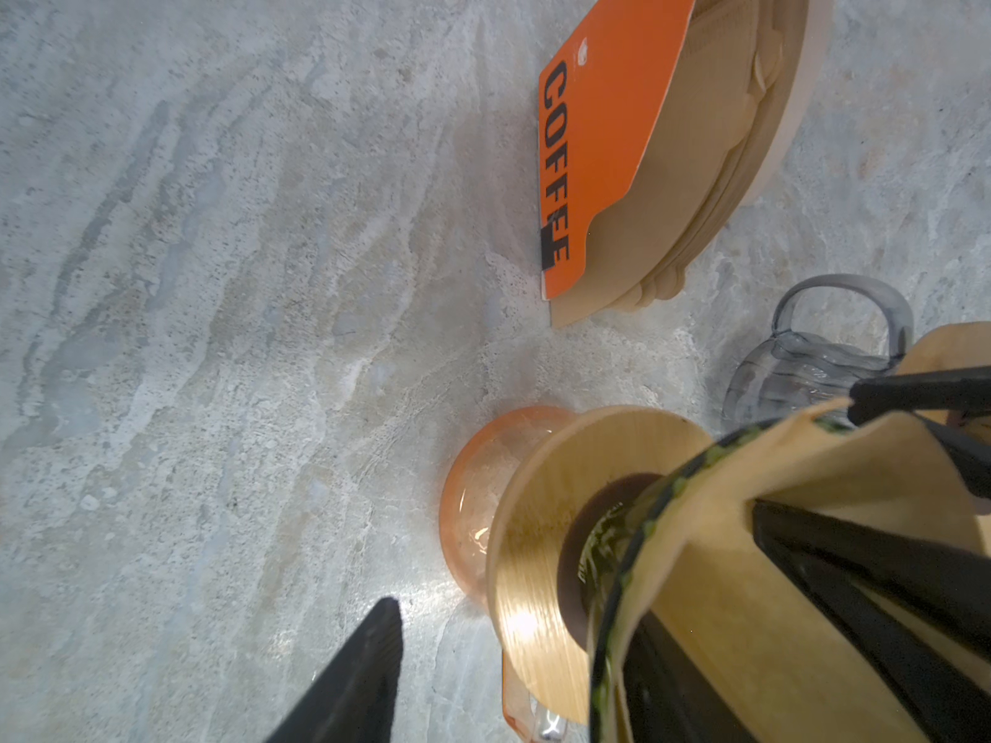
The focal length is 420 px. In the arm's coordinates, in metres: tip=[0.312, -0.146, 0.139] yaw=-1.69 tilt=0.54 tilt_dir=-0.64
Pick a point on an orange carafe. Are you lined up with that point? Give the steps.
Orange carafe: at (476, 475)
Where the gripper would land: (479, 560)
Gap right in the image ≈ 0.020 m
Gap up in the image ≈ 0.003 m
Image right, in the arm's axes = (cos(yaw), sin(yaw)) = (cos(-1.69), sin(-1.69)) = (-0.119, -0.993)
Image up, in the arm's axes = (-sin(yaw), cos(yaw)) = (0.993, -0.119)
Move = gap right * image right + gap up * image up = 0.020 * (-0.119, -0.993) + 0.003 * (0.993, -0.119) = (0.001, -0.020) m
Target = tip + move = (0.312, -0.146) + (0.001, -0.020) = (0.313, -0.166) m
Length of the move = sqrt(0.001^2 + (-0.020)^2) = 0.02002 m
Lined up (within 0.02 m)? 0.02002 >= 0.02, so no
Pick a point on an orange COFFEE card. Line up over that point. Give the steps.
Orange COFFEE card: at (605, 129)
Where the gripper would land: (479, 560)
Gap right in the image ≈ 0.060 m
Gap up in the image ≈ 0.146 m
Image right, in the arm's axes = (cos(yaw), sin(yaw)) = (cos(-1.69), sin(-1.69)) = (-0.119, -0.993)
Image up, in the arm's axes = (-sin(yaw), cos(yaw)) = (0.993, -0.119)
Move = gap right * image right + gap up * image up = 0.060 * (-0.119, -0.993) + 0.146 * (0.993, -0.119) = (0.138, -0.077) m
Target = tip + move = (0.312, -0.146) + (0.138, -0.077) = (0.450, -0.223) m
Length of the move = sqrt(0.138^2 + (-0.077)^2) = 0.158 m
Lined up before moving (within 0.02 m)? 0.158 >= 0.02, so no
